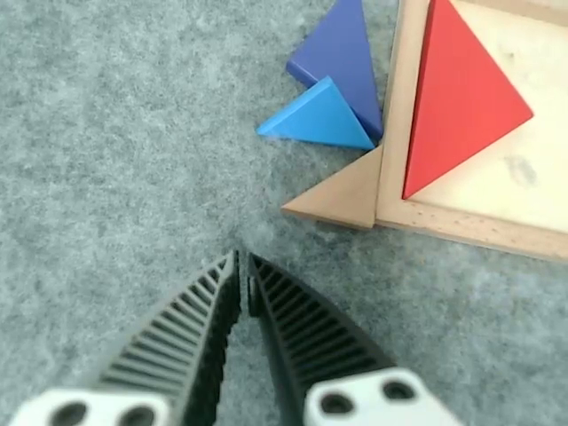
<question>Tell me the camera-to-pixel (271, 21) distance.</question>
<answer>6.5 in from the camera.</answer>
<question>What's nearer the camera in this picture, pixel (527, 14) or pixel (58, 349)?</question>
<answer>That's pixel (58, 349).</answer>
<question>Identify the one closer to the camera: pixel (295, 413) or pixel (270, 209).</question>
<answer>Closer: pixel (295, 413)</answer>
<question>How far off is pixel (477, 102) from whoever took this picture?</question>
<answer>Roughly 6.4 in from the viewpoint.</answer>
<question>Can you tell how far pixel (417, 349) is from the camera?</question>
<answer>Approximately 5.9 in.</answer>
